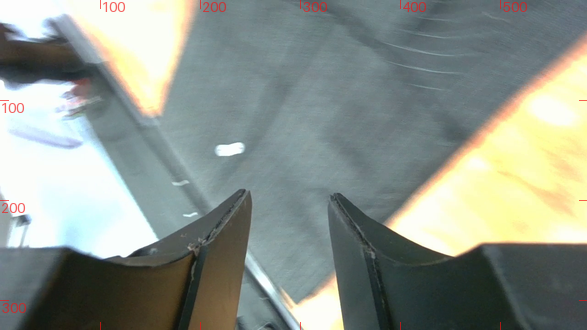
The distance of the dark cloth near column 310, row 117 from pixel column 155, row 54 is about 25.8cm.
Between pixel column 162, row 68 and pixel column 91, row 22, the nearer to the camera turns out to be pixel column 162, row 68.
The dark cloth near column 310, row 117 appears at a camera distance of 28.9cm.
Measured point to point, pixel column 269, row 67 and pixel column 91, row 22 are 37.7cm apart.
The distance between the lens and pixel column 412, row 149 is 24.1cm.
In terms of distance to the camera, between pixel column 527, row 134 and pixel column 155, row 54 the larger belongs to pixel column 155, row 54.
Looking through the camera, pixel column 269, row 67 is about 30.7cm away.
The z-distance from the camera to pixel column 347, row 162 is 27.3cm.
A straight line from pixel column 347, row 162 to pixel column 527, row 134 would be 13.3cm long.
